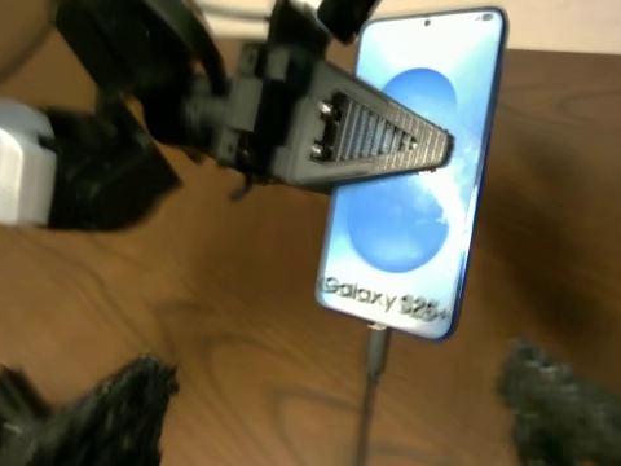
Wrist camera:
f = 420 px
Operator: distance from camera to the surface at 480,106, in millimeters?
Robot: 181
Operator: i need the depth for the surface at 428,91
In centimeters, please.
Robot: 19.3
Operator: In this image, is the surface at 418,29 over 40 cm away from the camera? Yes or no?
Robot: No
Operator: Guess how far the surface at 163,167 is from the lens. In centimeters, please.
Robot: 25.5
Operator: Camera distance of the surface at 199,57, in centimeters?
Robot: 24.3
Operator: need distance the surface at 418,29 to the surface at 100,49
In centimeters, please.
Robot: 16.6
